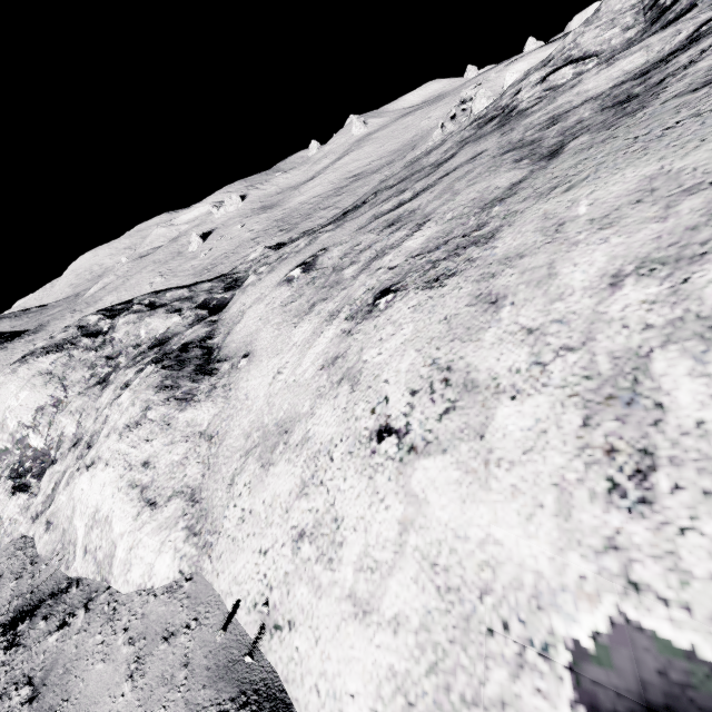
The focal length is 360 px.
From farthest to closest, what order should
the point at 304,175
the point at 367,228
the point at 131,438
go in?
the point at 304,175 → the point at 367,228 → the point at 131,438

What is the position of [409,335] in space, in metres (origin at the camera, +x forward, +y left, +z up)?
(2.41, -0.37, 0.14)

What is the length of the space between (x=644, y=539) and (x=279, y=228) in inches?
1970

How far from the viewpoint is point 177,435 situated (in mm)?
3756

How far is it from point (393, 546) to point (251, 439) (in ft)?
5.80

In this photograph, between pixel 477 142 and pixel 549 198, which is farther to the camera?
pixel 477 142

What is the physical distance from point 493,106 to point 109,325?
30.2 feet

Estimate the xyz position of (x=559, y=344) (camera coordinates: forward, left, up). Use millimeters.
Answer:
(1715, -978, 56)

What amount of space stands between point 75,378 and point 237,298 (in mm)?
3260

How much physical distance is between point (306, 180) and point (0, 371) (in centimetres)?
5852

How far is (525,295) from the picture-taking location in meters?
2.01

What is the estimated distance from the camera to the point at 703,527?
1087 millimetres

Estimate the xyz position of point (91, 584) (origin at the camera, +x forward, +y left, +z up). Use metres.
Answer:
(3.24, 2.41, -2.08)

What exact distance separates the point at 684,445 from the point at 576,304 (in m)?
0.80

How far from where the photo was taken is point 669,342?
4.68 feet

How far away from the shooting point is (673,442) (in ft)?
4.09

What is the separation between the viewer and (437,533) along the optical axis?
163cm

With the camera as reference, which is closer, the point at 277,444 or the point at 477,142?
the point at 277,444

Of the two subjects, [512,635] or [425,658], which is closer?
[512,635]

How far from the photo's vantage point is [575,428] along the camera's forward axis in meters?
1.46

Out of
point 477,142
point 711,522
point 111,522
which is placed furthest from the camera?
point 477,142

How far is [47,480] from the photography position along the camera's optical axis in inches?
209

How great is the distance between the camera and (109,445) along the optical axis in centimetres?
409
